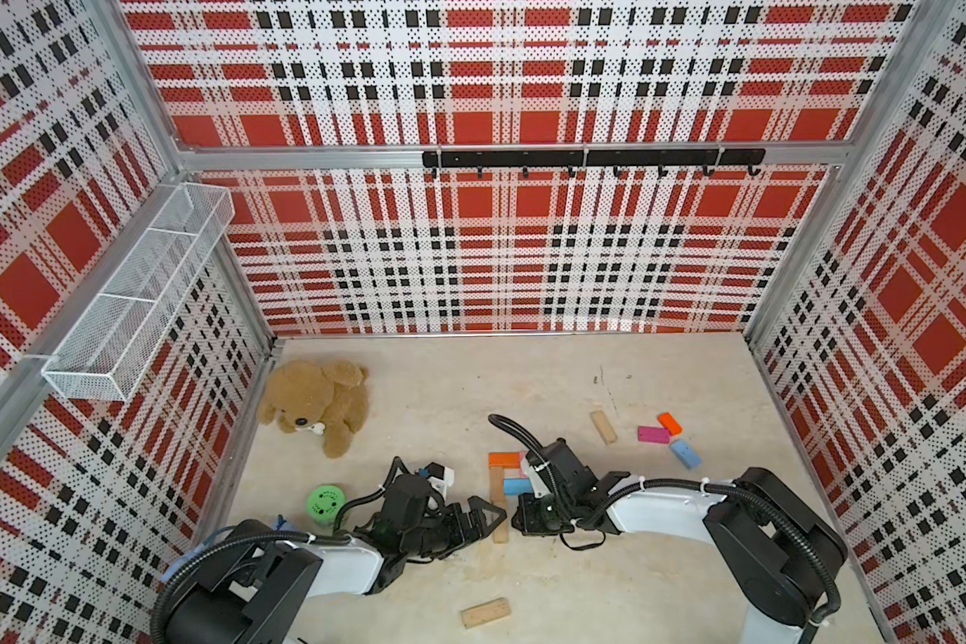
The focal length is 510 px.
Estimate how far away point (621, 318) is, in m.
1.259
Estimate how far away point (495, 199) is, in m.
1.002
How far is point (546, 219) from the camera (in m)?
1.044
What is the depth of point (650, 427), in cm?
106.8
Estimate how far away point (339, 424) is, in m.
1.015
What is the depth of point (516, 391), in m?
1.134
